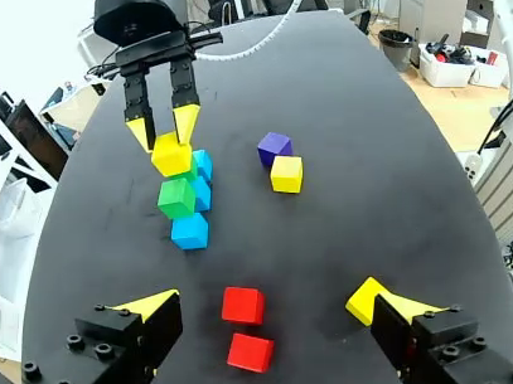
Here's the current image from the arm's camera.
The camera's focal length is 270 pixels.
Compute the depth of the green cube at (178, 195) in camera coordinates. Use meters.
0.255 meters

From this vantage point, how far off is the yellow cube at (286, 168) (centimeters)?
29.2 centimeters

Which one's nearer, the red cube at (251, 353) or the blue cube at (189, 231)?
the red cube

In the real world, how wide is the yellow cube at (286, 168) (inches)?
1.3 inches

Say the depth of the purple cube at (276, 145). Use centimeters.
31.2 centimeters

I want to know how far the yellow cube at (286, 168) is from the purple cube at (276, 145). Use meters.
0.038 meters

